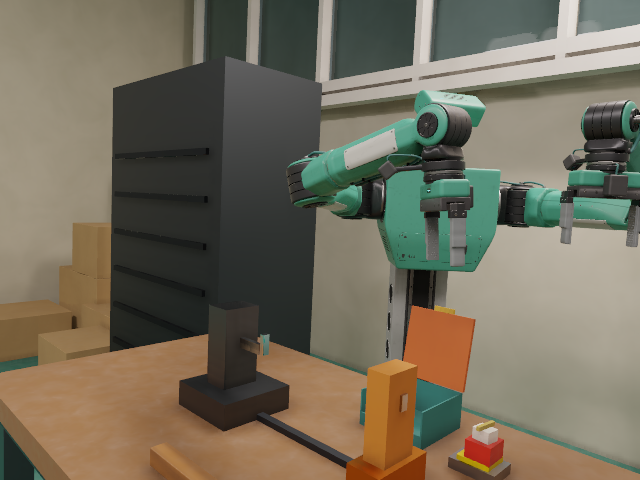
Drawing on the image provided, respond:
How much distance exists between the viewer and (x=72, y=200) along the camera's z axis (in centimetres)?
412.8

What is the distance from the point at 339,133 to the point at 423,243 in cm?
221.1

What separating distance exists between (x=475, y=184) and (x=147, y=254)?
1.494m

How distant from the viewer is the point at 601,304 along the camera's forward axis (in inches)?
93.23

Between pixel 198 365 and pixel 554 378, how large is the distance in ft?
6.522

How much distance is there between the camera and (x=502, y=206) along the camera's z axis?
4.789ft

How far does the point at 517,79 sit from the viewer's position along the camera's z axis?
8.035 ft

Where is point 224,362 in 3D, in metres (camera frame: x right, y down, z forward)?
(-0.187, 0.240, 0.982)

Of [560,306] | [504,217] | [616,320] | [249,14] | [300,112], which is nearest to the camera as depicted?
[504,217]

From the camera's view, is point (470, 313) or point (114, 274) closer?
point (114, 274)

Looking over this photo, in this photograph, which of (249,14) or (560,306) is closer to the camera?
(560,306)

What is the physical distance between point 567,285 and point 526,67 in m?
1.082

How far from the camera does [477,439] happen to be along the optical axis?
81.4cm

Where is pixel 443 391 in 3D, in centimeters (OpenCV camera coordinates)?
(24.7, 30.3, 100.3)

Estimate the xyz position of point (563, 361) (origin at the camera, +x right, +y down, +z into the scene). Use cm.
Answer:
(121.3, 60.5, 249.5)

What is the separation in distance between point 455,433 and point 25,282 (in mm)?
3933

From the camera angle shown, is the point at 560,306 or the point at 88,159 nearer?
the point at 560,306

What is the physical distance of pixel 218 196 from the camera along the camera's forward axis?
1853 mm

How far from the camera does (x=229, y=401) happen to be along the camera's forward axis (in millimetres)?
934

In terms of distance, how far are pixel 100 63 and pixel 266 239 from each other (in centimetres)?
308.6

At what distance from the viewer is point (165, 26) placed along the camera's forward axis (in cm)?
456.5

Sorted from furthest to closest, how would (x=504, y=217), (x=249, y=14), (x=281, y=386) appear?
1. (x=249, y=14)
2. (x=504, y=217)
3. (x=281, y=386)

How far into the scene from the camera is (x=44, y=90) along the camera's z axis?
12.817 feet
